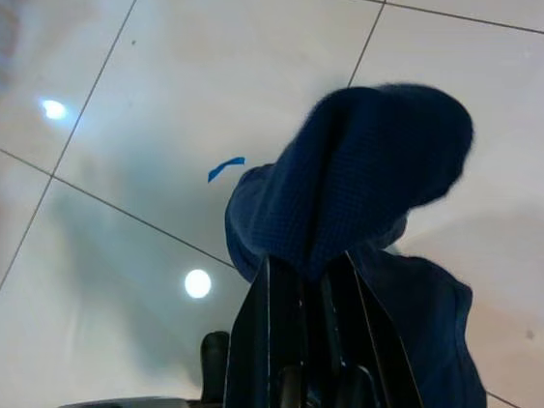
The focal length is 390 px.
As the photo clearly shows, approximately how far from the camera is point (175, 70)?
0.849 meters

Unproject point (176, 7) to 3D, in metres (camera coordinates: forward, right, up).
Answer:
(0.872, -0.218, 0.448)

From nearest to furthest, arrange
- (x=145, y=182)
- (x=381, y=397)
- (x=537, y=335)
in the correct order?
(x=381, y=397), (x=537, y=335), (x=145, y=182)

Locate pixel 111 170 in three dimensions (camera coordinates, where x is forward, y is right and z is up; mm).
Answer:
(853, -353, 74)

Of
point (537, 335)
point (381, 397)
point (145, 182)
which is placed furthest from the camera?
point (145, 182)

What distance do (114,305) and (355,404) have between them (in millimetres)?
811

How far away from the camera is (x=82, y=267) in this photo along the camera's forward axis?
2.728 feet

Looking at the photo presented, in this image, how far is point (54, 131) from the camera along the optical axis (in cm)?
92.4

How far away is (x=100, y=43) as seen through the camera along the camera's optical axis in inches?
36.58

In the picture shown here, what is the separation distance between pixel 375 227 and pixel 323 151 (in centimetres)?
1.9

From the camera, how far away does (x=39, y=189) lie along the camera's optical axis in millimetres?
904

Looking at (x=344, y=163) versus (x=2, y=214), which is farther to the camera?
(x=2, y=214)

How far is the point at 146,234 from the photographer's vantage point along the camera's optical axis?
800 mm

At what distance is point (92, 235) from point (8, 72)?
0.524 meters

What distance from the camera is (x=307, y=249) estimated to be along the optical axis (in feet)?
0.266

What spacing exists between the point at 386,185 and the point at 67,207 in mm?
923

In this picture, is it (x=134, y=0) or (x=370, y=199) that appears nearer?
(x=370, y=199)

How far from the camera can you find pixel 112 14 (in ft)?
3.057

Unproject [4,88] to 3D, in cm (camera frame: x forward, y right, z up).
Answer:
(98.5, -68.7, 29.7)

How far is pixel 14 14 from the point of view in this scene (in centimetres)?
102.0

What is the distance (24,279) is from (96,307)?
7.76 inches

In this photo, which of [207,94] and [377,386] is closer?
[377,386]

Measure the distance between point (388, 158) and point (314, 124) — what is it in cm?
1.7
